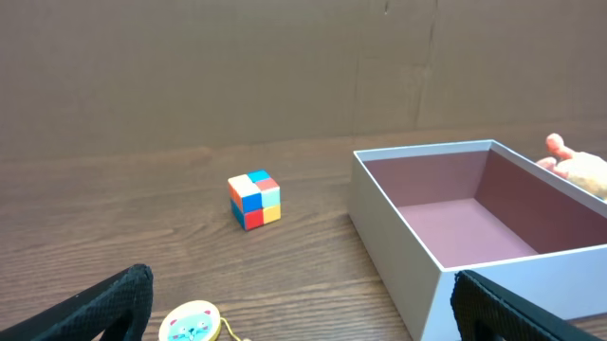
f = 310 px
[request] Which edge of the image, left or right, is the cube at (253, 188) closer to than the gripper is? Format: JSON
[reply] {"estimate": "left"}
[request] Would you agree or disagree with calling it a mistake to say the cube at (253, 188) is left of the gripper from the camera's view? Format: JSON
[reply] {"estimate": "disagree"}
